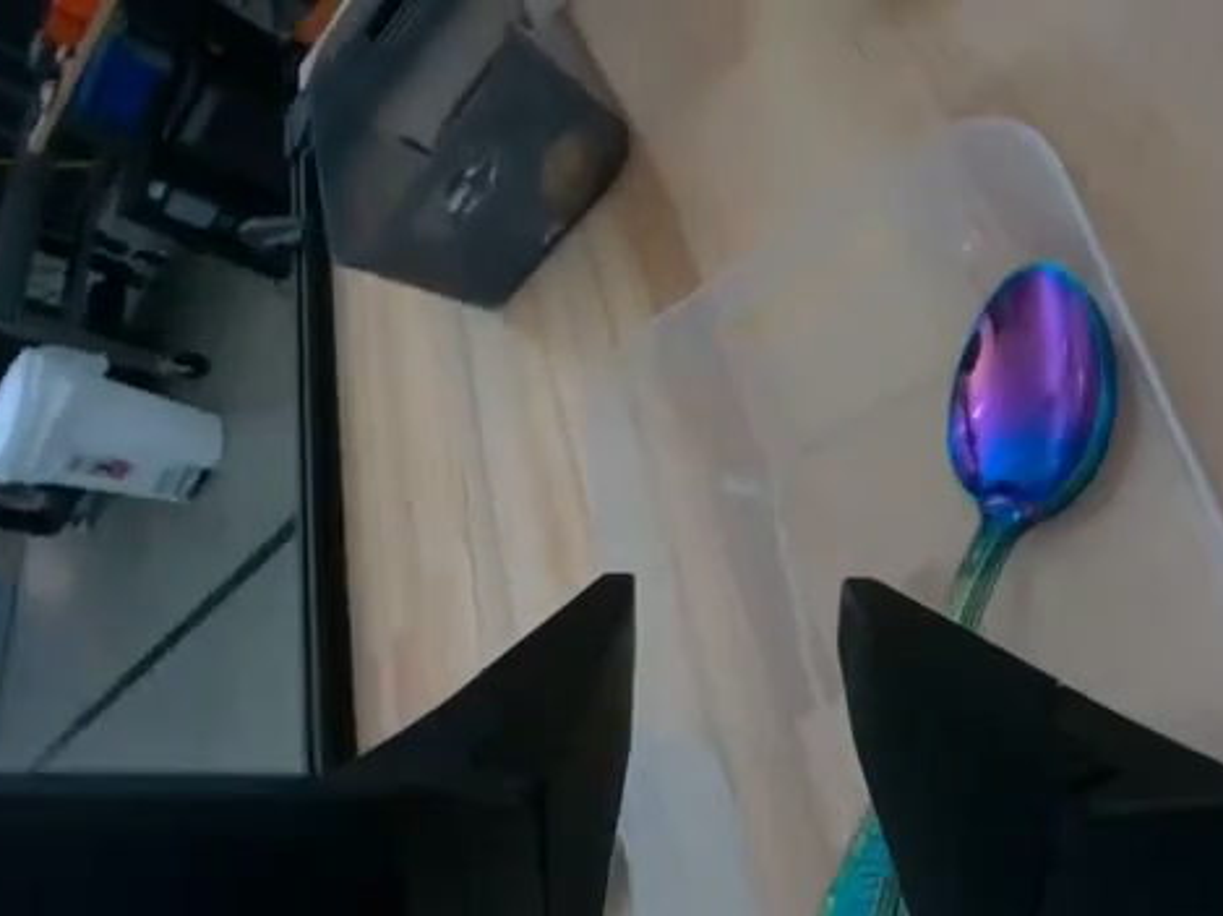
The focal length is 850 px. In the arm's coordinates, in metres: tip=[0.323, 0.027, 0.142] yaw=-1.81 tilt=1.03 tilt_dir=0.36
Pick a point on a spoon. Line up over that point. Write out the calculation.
Spoon: pixel (1031, 403)
Spot straight below the gripper: (1124, 738)
Error right in the image: about 0.004 m
Error up in the image: about 0.080 m
Image right, in the arm's axes = (cos(yaw), sin(yaw)) = (cos(-1.81), sin(-1.81)) = (-0.237, -0.972)
Image up, in the arm's axes = (-sin(yaw), cos(yaw)) = (0.972, -0.237)
Move = error right * image right + error up * image up = 0.004 * (-0.237, -0.972) + 0.080 * (0.972, -0.237) = (0.077, -0.023) m
Goal = tip + move = (0.323, 0.027) + (0.077, -0.023) = (0.400, 0.004) m
Length of the move = sqrt(0.077^2 + (-0.023)^2) = 0.080 m
Lined up before the move (within 0.02 m)? 0.080 >= 0.02, so no
